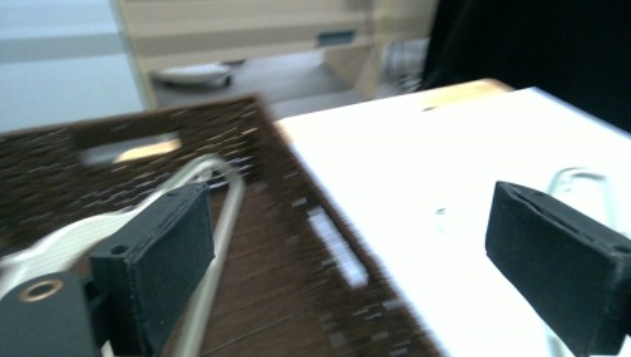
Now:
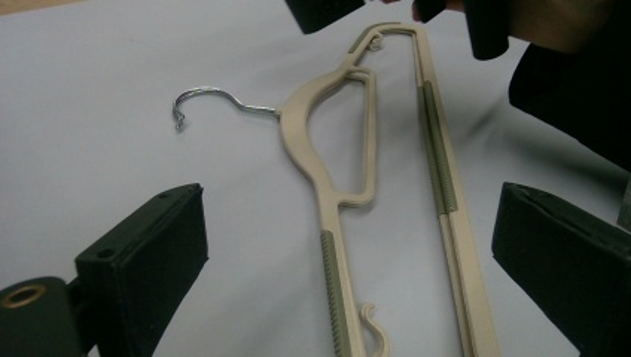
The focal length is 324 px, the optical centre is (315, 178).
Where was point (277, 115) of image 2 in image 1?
hidden
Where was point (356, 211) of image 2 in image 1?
hidden
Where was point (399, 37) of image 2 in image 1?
[588, 179]
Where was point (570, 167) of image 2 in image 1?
out of view
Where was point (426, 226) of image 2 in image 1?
out of view
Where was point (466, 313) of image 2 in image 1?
out of view
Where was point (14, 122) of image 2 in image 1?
[348, 214]
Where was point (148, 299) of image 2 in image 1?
on the gripper
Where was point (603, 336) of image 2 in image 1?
on the gripper
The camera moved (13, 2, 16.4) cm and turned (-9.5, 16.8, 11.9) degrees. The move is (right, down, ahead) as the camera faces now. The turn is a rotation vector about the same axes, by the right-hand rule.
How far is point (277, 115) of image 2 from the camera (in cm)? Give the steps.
Match in image 1: hidden, so can't triangulate
Estimated depth ≈ 25.1 cm
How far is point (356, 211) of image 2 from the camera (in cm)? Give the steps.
Match in image 1: hidden, so can't triangulate
Estimated depth ≈ 20.1 cm
